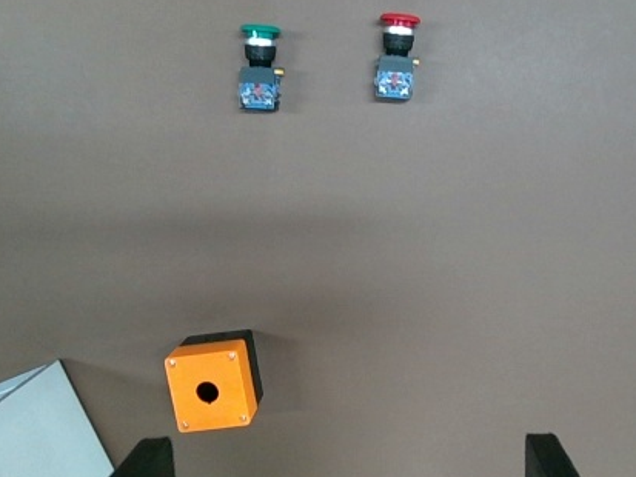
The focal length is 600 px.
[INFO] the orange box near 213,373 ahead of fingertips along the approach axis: 40.1 cm
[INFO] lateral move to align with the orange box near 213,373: left by 15.7 cm
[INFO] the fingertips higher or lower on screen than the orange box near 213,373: lower
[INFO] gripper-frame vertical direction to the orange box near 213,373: down
